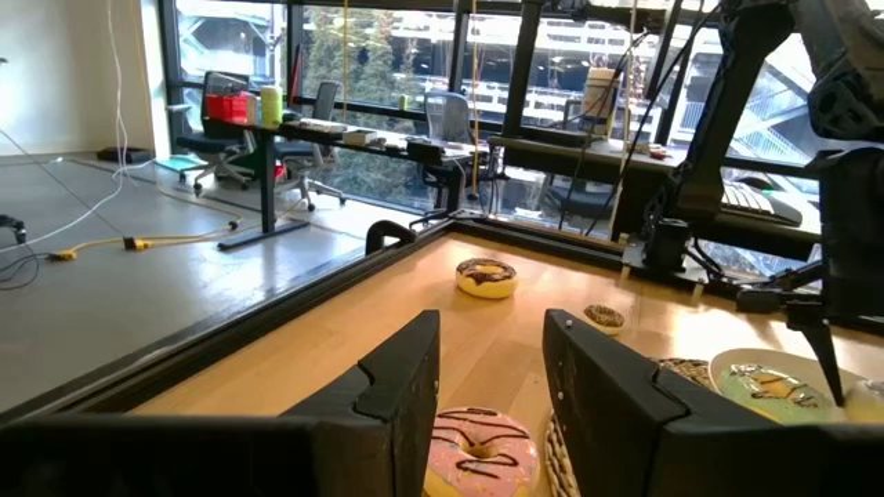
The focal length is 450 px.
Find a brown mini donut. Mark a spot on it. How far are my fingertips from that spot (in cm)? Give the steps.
Where the fingertips would meet: at (487, 331), depth ≈ 11.0 cm
Brown mini donut: at (605, 318), depth ≈ 53.7 cm
Ahead = object depth - fingertip depth = 53.7 - 11.0 = 42.7 cm
Right of the fingertips ≈ 18.1 cm
Down from the fingertips ≈ 5.9 cm
Total distance = sqrt(ahead^2 + right^2 + down^2) = sqrt(42.7^2 + 18.1^2 + 5.9^2) = 46.8 cm
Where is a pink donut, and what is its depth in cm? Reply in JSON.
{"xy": [484, 449], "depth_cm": 29.4}
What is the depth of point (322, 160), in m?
3.702
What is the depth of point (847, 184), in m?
0.363
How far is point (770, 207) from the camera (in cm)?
93.9
